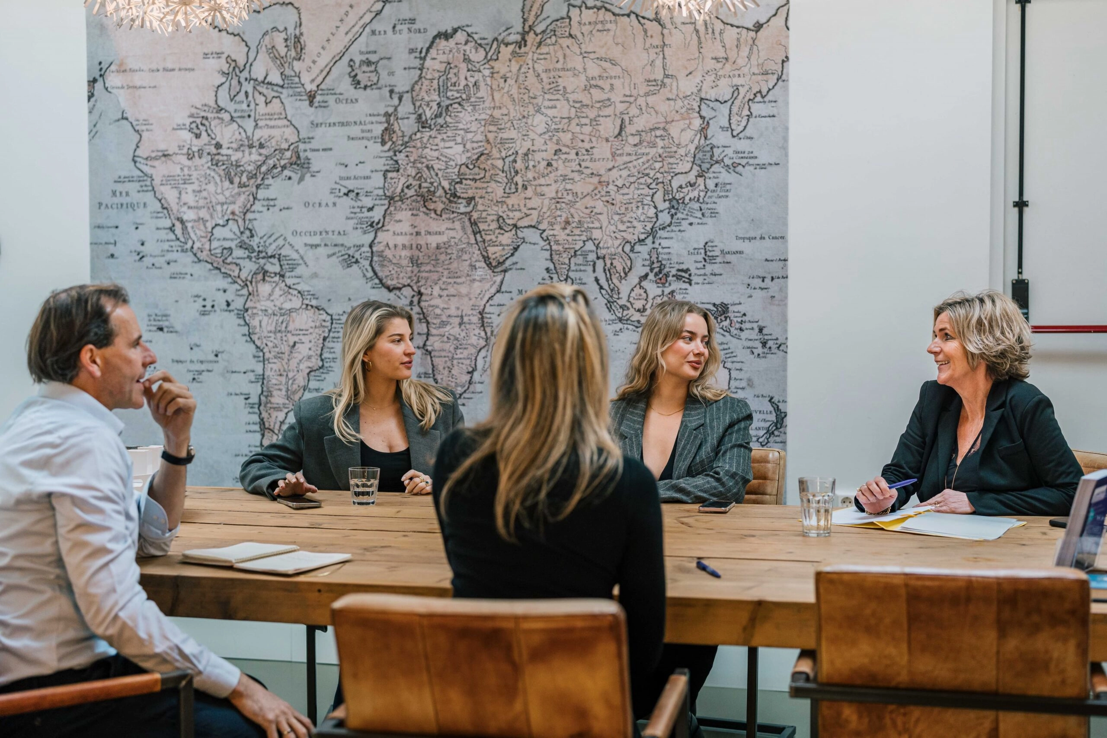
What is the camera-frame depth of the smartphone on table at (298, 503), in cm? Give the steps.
Edges: (278, 502), (321, 503)
Actual size across the view ≈ 12.9 cm
Size in pixels = sqrt((321 - 278)^2 + (503 - 502)^2) = 43 px
Focal length ≈ 920 px
Distance from the camera = focal length * actual size / size in pixels = 920 * 12.9 / 43 = 276.0 cm
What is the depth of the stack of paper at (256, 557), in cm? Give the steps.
Edges: (190, 549), (337, 563)
Actual size across the view ≈ 32.6 cm
Size in pixels = sqrt((337 - 190)^2 + (563 - 549)^2) = 148 px
Distance from the camera = focal length * actual size / size in pixels = 920 * 32.6 / 148 = 202.6 cm
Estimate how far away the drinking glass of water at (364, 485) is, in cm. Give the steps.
Edges: (364, 466), (364, 505)
Actual size across the view ≈ 11.6 cm
Size in pixels = 505 - 466 = 39 px
Distance from the camera = focal length * actual size / size in pixels = 920 * 11.6 / 39 = 273.6 cm
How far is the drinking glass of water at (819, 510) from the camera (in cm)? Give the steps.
Edges: (816, 476), (816, 536)
Actual size across the view ≈ 14.7 cm
Size in pixels = 536 - 476 = 60 px
Distance from the camera = focal length * actual size / size in pixels = 920 * 14.7 / 60 = 225.4 cm
